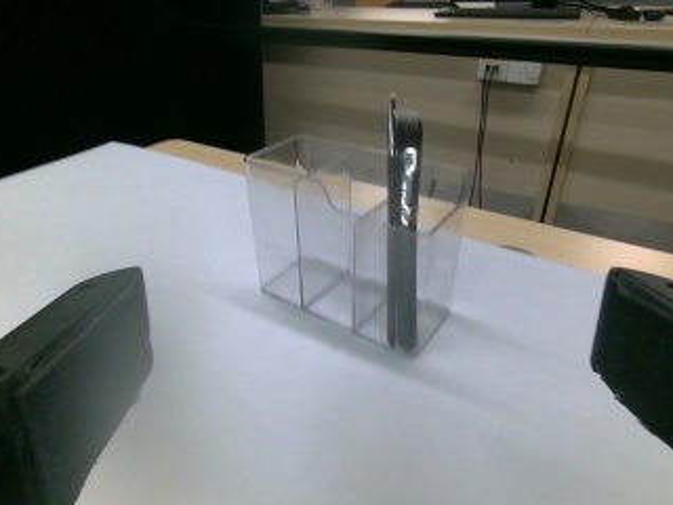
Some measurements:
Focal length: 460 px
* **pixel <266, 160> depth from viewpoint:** 11.6 in.
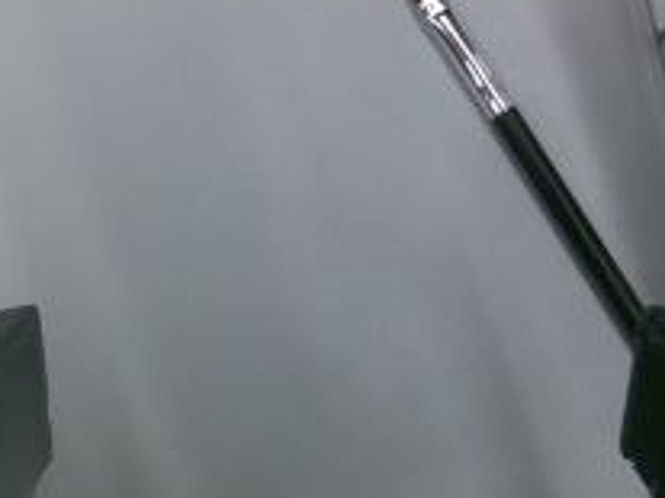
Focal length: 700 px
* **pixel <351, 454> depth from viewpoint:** 6.2 in.
